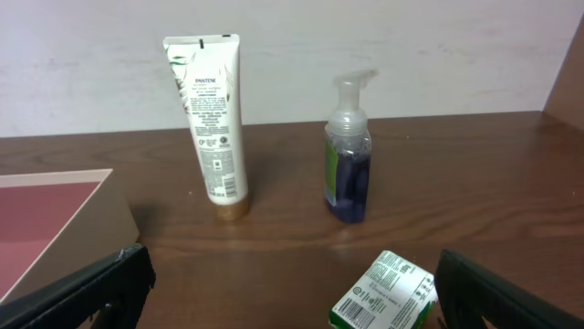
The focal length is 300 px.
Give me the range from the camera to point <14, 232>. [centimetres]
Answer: I'd say 33.6 cm.
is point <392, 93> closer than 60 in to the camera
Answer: Yes.
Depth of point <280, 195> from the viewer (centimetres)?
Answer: I'd say 40.6 cm.
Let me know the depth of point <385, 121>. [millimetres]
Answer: I'd say 607 mm.
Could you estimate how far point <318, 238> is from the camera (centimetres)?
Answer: Roughly 33.3 cm.
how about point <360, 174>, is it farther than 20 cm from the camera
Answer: Yes.
